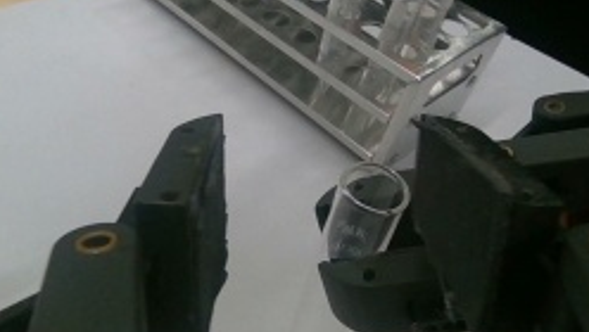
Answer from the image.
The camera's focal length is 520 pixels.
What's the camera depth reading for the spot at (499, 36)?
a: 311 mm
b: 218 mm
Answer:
a
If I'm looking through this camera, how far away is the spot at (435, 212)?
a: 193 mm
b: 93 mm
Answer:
b
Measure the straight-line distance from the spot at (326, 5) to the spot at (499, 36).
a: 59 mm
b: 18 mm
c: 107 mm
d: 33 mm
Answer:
c
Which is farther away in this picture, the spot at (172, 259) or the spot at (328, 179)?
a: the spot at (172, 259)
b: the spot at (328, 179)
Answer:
b
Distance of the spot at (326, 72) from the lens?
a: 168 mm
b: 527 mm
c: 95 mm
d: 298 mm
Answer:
d
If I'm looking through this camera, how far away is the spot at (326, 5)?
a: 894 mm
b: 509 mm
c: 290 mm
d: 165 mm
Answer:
c
